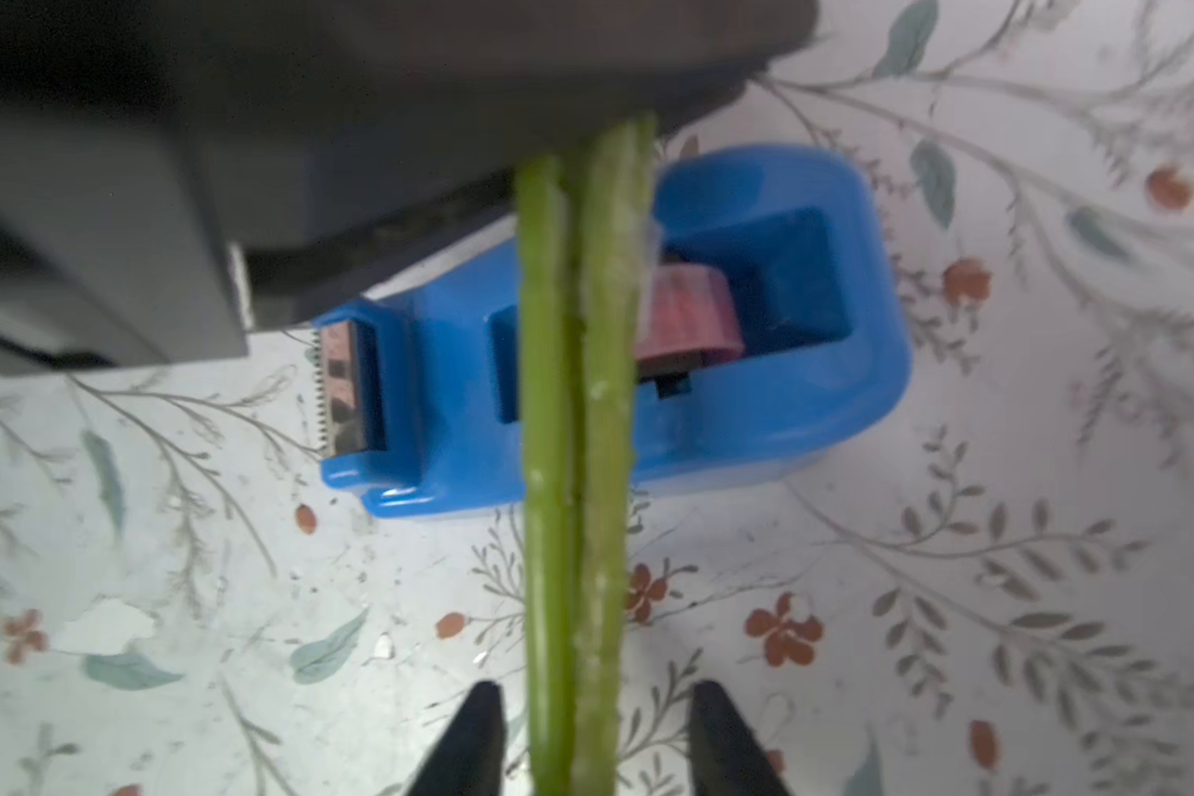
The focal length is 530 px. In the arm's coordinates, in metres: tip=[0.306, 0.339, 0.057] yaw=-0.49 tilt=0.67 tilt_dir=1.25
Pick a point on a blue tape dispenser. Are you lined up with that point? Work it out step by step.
Blue tape dispenser: at (752, 396)
Where the gripper would land, going straight down: (600, 715)
Error right in the picture ≈ 0.027 m
Error up in the picture ≈ 0.052 m
Picture right, in the arm's axes = (cos(yaw), sin(yaw)) = (cos(-0.49), sin(-0.49)) = (0.882, -0.471)
Picture up, in the arm's axes = (-sin(yaw), cos(yaw)) = (0.471, 0.882)
Move = error right × picture right + error up × picture up = 0.027 × (0.882, -0.471) + 0.052 × (0.471, 0.882) = (0.048, 0.033) m
New position = tip + move = (0.306, 0.339) + (0.048, 0.033) = (0.354, 0.372) m
Length of the move = √(0.048² + 0.033²) = 0.058 m
Lined up (within 0.02 m)? 0.058 ≥ 0.02, so no
